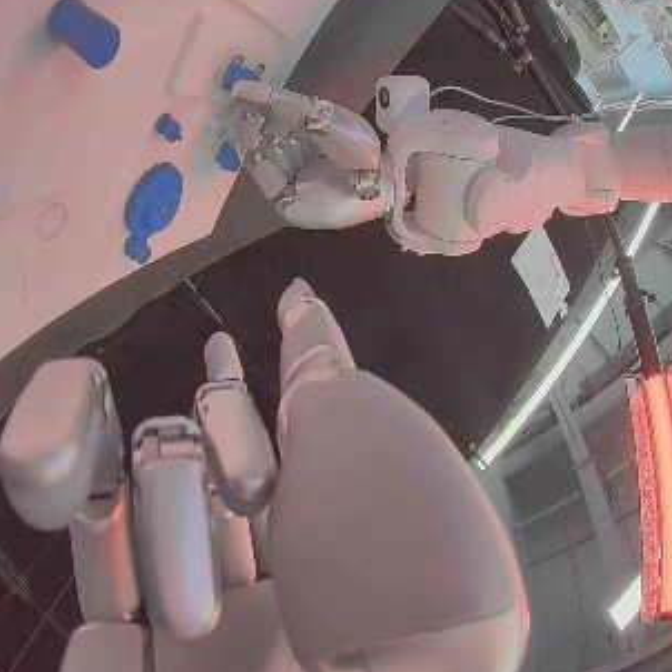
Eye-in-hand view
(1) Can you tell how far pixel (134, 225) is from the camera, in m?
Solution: 0.215 metres
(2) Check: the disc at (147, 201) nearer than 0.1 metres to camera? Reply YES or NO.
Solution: NO
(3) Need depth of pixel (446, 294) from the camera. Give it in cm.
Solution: 103.5 centimetres
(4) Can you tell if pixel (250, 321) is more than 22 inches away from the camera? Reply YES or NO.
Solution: YES
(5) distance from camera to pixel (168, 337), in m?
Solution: 0.861 metres
